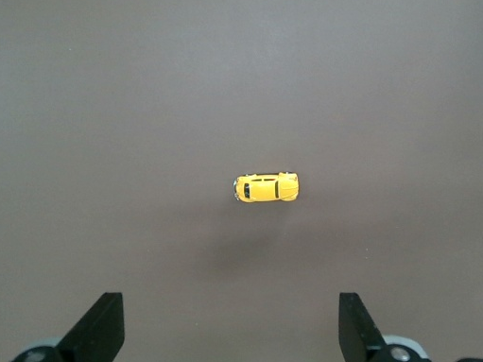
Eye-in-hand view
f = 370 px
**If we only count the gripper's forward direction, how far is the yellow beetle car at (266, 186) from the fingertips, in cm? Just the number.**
44.0

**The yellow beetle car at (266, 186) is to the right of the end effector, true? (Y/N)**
Y.

